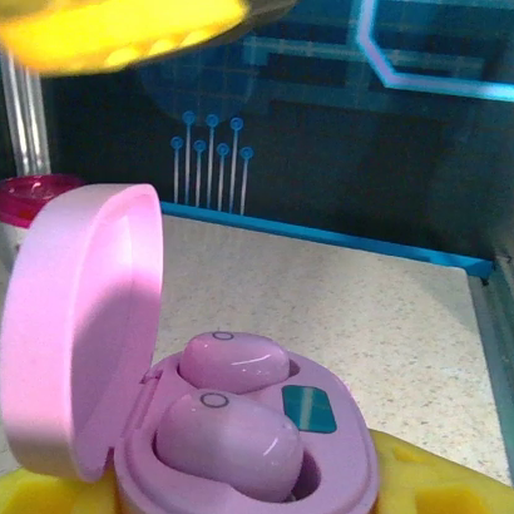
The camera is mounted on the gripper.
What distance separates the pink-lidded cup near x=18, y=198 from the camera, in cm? 43.8 cm
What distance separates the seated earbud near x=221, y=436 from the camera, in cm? 5.7 cm
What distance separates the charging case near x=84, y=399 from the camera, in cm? 7.3 cm
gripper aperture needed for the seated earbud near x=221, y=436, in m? 0.011 m
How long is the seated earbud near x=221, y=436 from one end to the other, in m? 0.018 m
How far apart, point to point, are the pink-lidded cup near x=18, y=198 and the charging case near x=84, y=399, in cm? 41.7 cm
